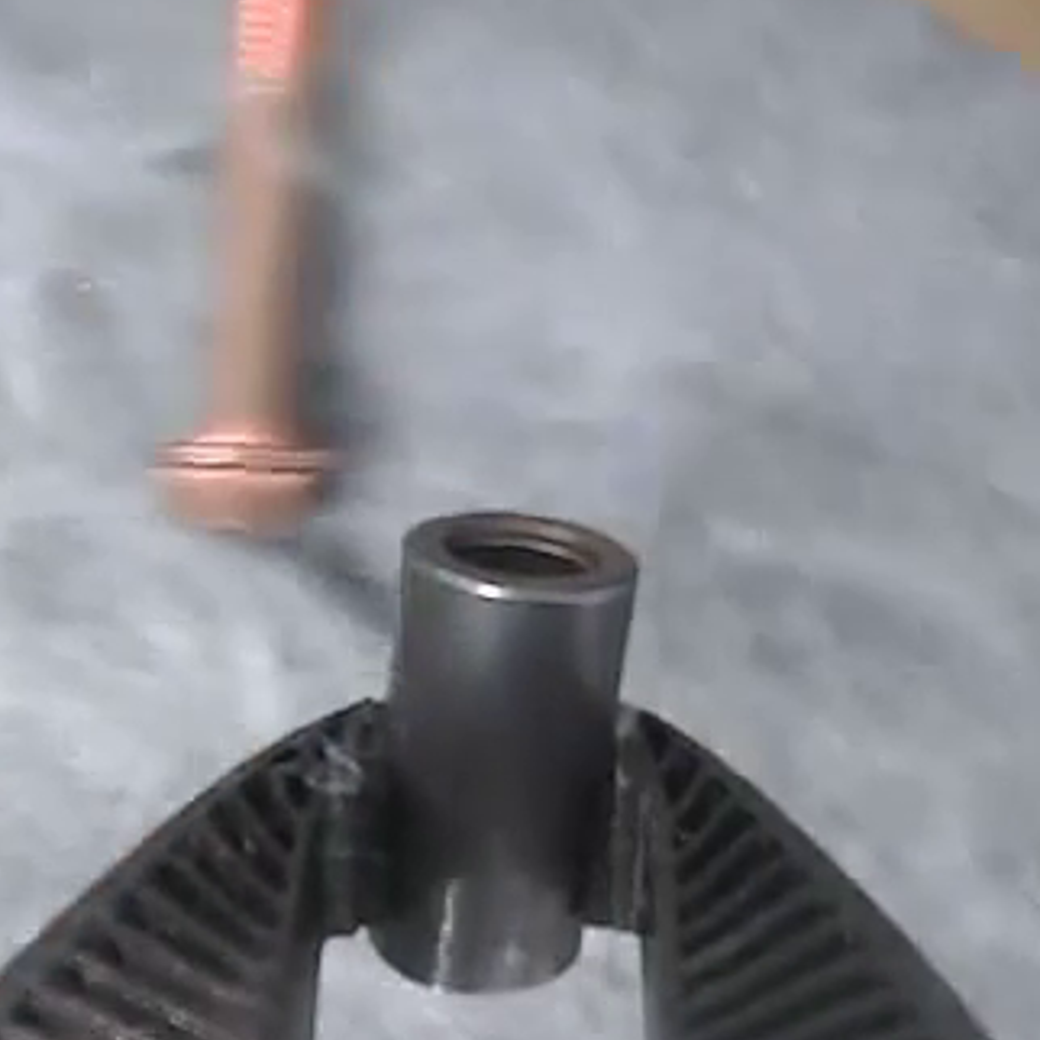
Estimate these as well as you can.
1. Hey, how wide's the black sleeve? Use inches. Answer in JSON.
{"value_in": 0.7}
